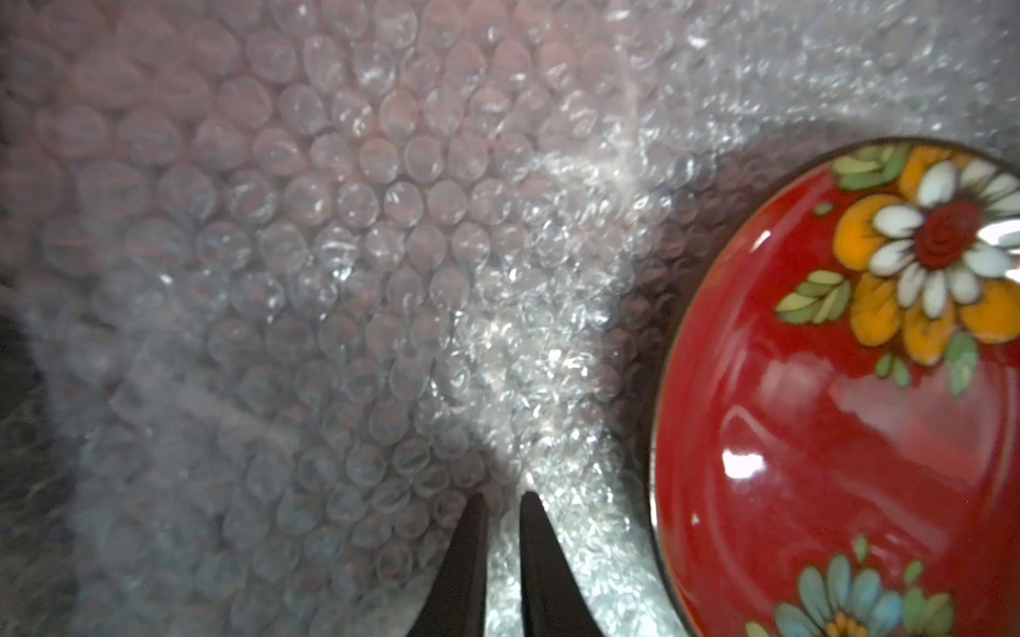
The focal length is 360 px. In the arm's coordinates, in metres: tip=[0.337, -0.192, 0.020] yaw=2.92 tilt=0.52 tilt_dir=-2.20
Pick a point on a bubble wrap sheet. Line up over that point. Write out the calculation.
Bubble wrap sheet: at (366, 226)
Going straight down, the gripper lands at: (497, 499)
Error right in the image ≈ -0.034 m
Error up in the image ≈ 0.070 m
Image right, in the arm's axes = (cos(yaw), sin(yaw)) = (cos(2.92), sin(2.92)) = (-0.976, 0.220)
Image up, in the arm's axes = (-sin(yaw), cos(yaw)) = (-0.220, -0.976)
Move = error right × image right + error up × image up = -0.034 × (-0.976, 0.220) + 0.070 × (-0.220, -0.976) = (0.018, -0.076) m
Target = tip + move = (0.337, -0.192) + (0.018, -0.076) = (0.355, -0.268) m
Distance to move = √(0.018² + (-0.076)²) = 0.078 m
Lined up before the move (within 0.02 m)? 0.078 ≥ 0.02, so no
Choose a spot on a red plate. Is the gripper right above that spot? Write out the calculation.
Red plate: at (837, 481)
Going straight down, the gripper lands at: (497, 499)
Error right in the image ≈ 0.116 m
Error up in the image ≈ -0.005 m (measured parallel to the ground, though from here the point appears above the landing spot)
Image right, in the arm's axes = (cos(yaw), sin(yaw)) = (cos(2.92), sin(2.92)) = (-0.976, 0.220)
Image up, in the arm's axes = (-sin(yaw), cos(yaw)) = (-0.220, -0.976)
Move = error right × image right + error up × image up = 0.116 × (-0.976, 0.220) + (-0.005) × (-0.220, -0.976) = (-0.112, 0.030) m
Target = tip + move = (0.337, -0.192) + (-0.112, 0.030) = (0.225, -0.162) m
Distance to move = √((-0.112)² + 0.030²) = 0.116 m
Lined up (within 0.02 m)? 0.116 ≥ 0.02, so no
